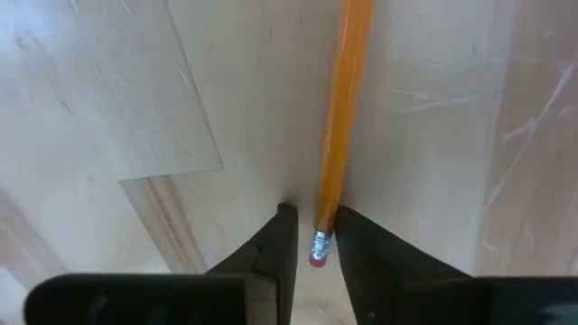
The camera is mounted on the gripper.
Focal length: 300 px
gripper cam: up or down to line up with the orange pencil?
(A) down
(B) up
B
